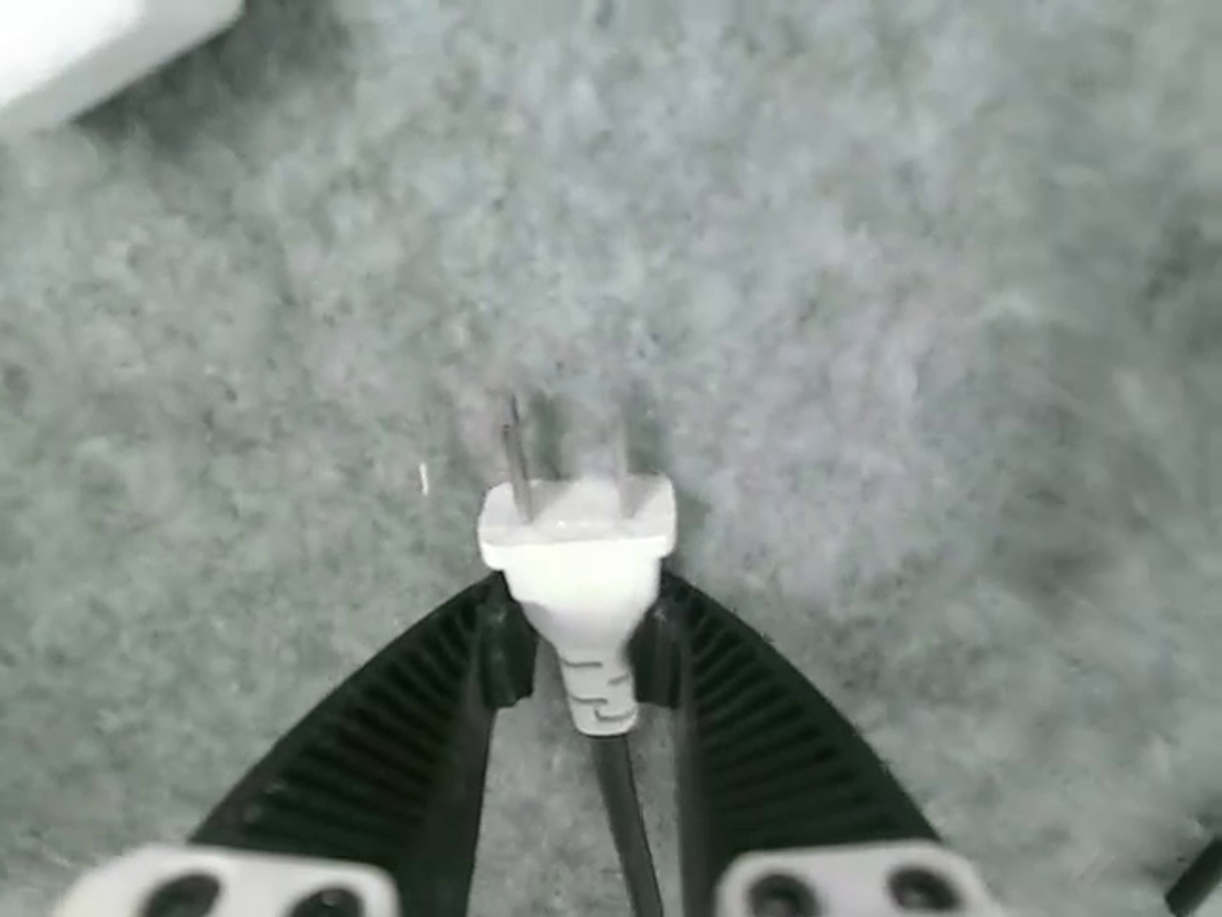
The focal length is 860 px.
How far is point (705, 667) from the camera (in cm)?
10.4
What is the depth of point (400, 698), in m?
0.097
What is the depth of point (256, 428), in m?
0.110
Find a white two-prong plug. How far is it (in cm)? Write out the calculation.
Position in the image: (573, 541)
Edge pixels: (486, 560), (656, 597)
Size in the image = √((656 - 486)² + (597 - 560)²) = 174 px
Physical size ≈ 2.2 cm
Distance from the camera = focal length · physical size / size in the image = 860 · 2.2 / 174 = 10.9 cm
